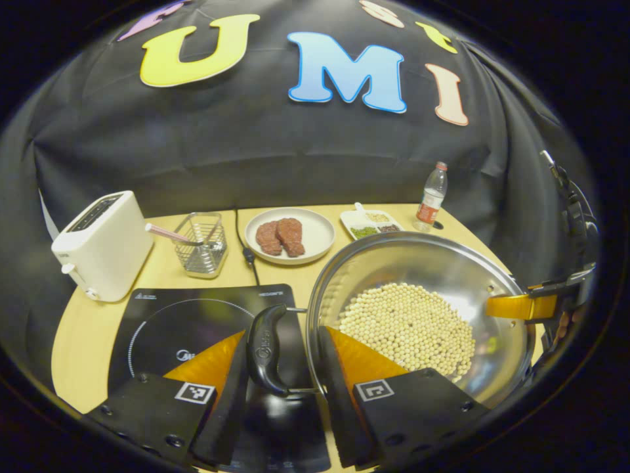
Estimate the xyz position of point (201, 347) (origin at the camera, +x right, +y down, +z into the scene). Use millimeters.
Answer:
(-135, 159, 197)

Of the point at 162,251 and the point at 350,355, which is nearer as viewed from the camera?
the point at 350,355

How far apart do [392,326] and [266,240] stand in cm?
30.6

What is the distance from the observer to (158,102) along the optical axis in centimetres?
28.9

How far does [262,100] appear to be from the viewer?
37.6 cm

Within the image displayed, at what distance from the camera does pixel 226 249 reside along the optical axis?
0.391 meters

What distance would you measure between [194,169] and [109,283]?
0.370 meters

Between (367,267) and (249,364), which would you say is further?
(367,267)

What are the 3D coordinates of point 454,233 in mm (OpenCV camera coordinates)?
(444, -12, 556)

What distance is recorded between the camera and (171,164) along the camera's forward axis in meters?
0.413

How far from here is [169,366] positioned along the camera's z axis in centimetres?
15.9

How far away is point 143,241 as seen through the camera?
1.147 ft

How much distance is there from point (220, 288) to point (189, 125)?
0.425 meters

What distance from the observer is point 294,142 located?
467mm

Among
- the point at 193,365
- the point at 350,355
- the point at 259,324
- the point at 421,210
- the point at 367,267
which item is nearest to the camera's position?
the point at 193,365

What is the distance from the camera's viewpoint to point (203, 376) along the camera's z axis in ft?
0.231

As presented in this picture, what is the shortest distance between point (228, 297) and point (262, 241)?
0.168 meters

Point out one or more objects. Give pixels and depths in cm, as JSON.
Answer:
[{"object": "black induction cooktop", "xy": [189, 315], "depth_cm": 23.5}]
